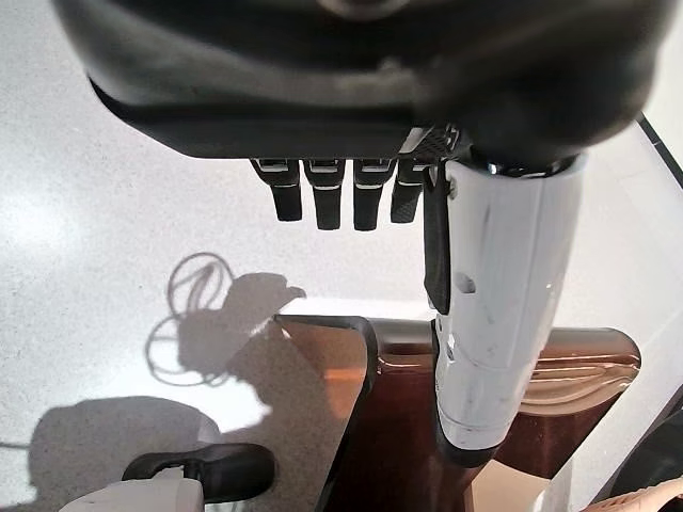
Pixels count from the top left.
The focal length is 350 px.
Query: What distance is the spot at pixel 385,382 from the camera at?
Options: 8.0 inches | 15.7 inches
Result: 8.0 inches
Query: Estimate depth: the spot at pixel 90,276.
Options: 12.3 inches | 18.3 inches
Result: 18.3 inches
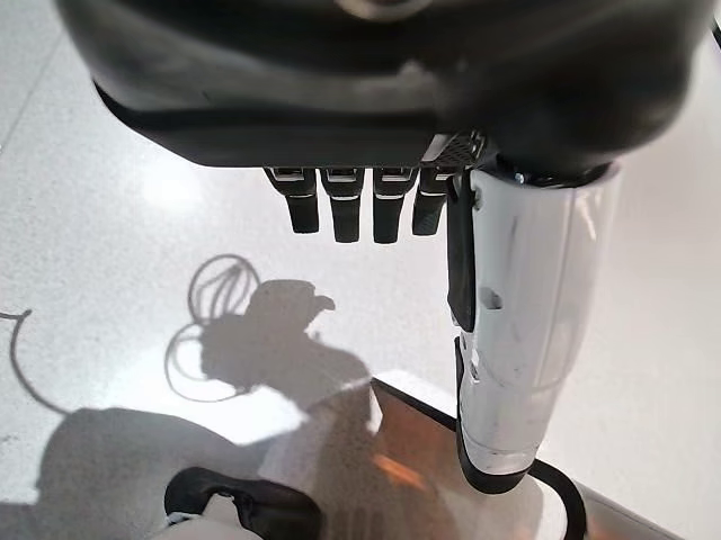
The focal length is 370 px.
Query: What distance is the spot at pixel 572,448 from the camera at?
Options: 104.5 inches | 49.4 inches | 221.0 inches | 23.4 inches
Result: 23.4 inches
Query: Estimate depth: the spot at pixel 168,251.
Options: 36.4 inches | 18.6 inches
Result: 18.6 inches
